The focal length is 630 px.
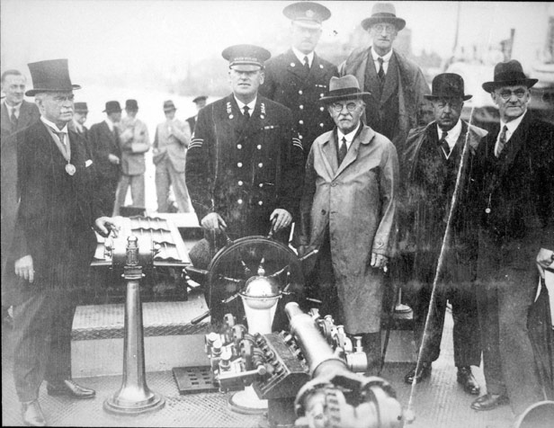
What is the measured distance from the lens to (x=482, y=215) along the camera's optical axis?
3438 mm

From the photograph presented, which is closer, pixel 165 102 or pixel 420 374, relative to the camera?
pixel 420 374

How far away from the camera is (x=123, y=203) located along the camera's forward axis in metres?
7.16

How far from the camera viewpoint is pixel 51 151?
3.19 m

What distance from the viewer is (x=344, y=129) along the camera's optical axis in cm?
349

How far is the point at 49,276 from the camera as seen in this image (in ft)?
10.6

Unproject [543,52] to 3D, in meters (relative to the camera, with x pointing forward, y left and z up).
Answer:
(3.54, -1.49, 0.90)

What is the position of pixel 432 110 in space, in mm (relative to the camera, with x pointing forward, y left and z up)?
(3820, -934, 625)

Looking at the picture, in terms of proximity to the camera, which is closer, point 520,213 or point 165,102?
point 520,213

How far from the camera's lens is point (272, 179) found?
3646mm

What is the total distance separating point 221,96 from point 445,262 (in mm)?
1701

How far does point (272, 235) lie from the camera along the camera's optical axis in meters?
3.56

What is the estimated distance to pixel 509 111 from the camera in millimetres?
3338

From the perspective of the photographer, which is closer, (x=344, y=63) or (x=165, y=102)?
(x=344, y=63)

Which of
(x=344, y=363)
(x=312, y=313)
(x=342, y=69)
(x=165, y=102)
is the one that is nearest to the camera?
(x=344, y=363)

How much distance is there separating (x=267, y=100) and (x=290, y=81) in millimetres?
264

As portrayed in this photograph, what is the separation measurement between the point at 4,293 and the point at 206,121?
1399 millimetres

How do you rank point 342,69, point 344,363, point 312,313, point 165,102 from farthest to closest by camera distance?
point 165,102
point 342,69
point 312,313
point 344,363

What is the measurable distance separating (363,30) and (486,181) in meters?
1.12

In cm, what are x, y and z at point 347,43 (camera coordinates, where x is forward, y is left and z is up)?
(377, -42, 101)

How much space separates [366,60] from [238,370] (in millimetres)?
1990

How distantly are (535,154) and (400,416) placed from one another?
5.28 feet

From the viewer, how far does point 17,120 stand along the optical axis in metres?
3.33
